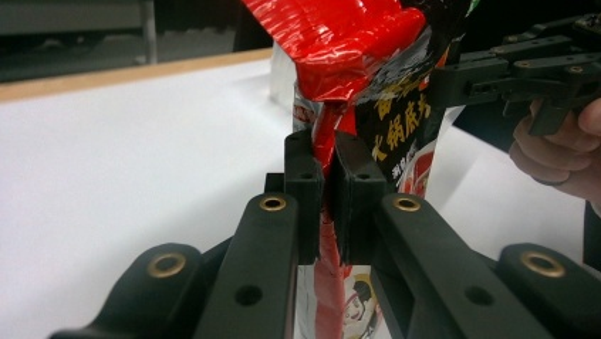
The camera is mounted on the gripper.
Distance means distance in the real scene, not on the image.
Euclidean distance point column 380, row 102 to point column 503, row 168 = 0.406 m.
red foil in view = True.
